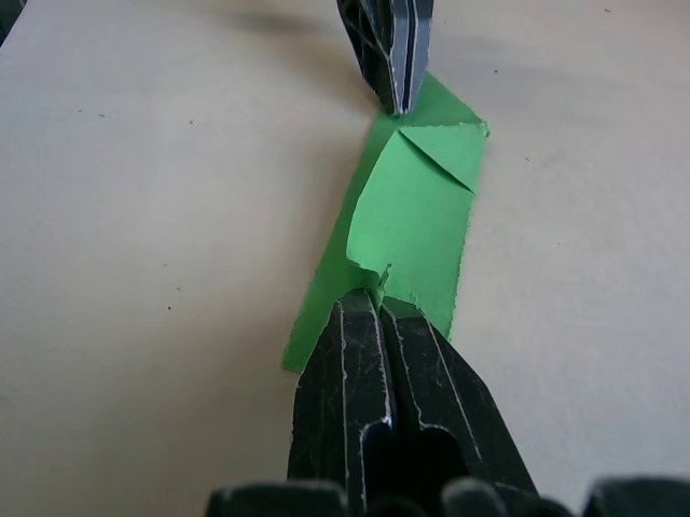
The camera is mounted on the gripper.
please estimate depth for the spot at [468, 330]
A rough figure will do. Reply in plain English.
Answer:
I'd estimate 0.12 m.
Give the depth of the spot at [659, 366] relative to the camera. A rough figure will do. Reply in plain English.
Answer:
0.12 m or so.
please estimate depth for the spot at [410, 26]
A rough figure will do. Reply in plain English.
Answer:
The depth is 0.14 m.
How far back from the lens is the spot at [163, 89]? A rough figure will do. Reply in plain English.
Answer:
It's roughly 0.15 m from the lens.
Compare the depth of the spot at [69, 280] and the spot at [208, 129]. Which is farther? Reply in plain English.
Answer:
It's the spot at [208, 129].
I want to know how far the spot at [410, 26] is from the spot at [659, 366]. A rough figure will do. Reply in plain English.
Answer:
Roughly 0.13 m.
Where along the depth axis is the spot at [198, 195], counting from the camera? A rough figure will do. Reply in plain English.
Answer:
Around 0.13 m.
